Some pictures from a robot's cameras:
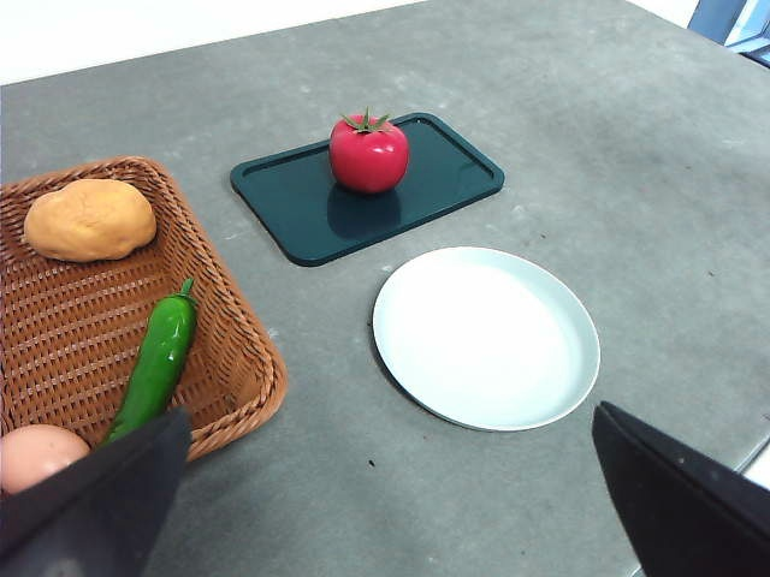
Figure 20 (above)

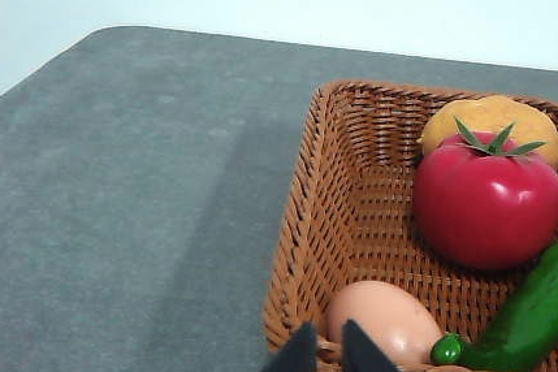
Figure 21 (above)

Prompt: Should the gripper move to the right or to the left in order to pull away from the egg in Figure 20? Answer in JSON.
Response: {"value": "right"}

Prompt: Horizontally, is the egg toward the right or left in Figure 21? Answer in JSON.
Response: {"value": "right"}

